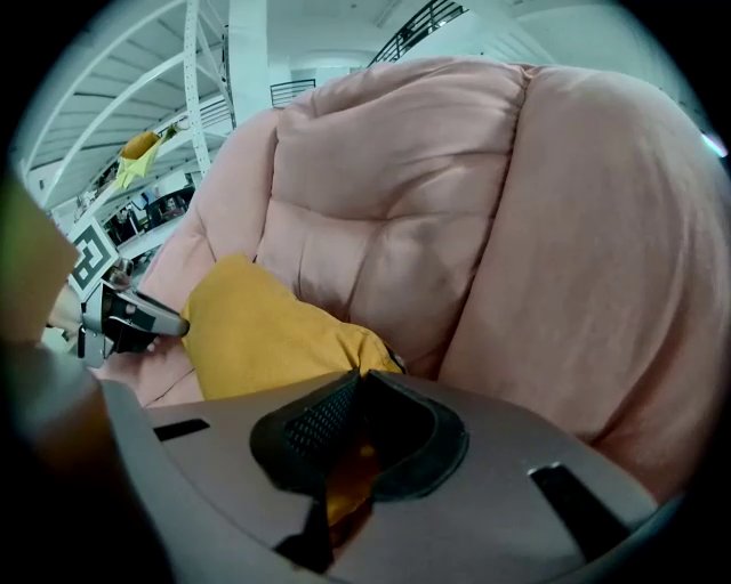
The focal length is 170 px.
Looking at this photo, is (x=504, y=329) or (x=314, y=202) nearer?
(x=504, y=329)

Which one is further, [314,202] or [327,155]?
[314,202]

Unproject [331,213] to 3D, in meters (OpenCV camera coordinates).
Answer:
(-0.045, -0.100, 0.215)

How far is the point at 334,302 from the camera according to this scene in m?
0.207

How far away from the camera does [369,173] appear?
155mm

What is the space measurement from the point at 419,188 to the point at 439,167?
0.99 inches

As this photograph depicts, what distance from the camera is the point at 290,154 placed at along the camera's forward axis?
0.202 meters

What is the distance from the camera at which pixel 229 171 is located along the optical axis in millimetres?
230

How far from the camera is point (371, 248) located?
0.590ft

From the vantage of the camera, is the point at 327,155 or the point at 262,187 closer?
the point at 327,155

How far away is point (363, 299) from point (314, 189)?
0.525 ft

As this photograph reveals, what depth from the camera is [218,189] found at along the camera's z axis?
231 millimetres

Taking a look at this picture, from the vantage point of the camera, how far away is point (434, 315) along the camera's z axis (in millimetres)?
131

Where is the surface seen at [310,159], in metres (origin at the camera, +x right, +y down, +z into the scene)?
(-0.072, -0.168, 0.186)

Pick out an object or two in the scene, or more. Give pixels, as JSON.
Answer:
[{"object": "cushion", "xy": [264, 325]}]

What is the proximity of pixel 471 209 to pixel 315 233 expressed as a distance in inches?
7.37

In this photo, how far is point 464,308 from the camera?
0.122 metres

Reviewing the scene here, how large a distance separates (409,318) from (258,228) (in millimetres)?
304
